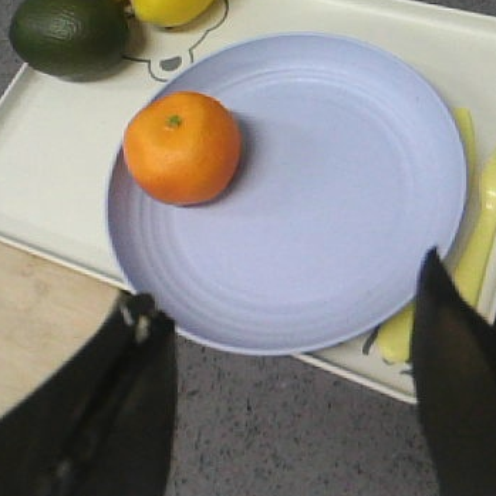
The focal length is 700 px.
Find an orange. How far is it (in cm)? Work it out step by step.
Position in the image: (182, 142)
Edge pixels: (143, 189), (223, 108)
Apparent size = √((223 - 143)² + (189 - 108)²) = 114 px
Actual size ≈ 6.9 cm
Depth = focal length × actual size / apparent size = 700 × 6.9 / 114 = 42.4 cm
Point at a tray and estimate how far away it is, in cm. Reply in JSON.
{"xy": [27, 185], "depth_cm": 49.1}
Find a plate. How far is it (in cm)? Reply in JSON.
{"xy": [304, 256], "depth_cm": 43.2}
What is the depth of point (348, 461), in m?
0.377
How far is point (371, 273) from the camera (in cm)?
41.8
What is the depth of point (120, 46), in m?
0.506
